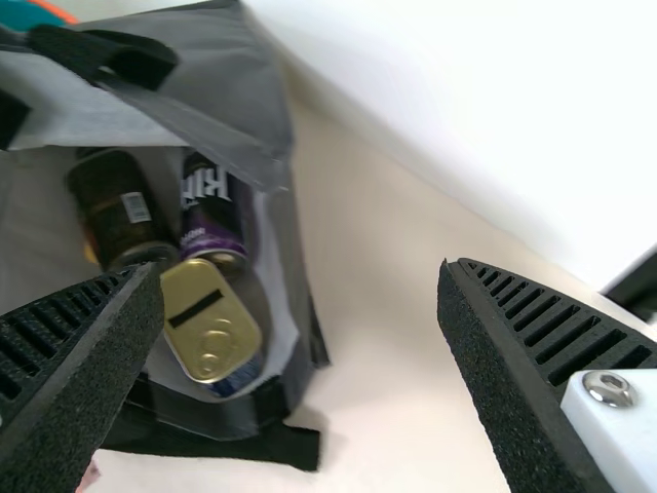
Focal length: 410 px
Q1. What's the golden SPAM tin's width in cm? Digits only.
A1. 5.7

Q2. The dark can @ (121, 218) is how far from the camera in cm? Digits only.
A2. 32.1

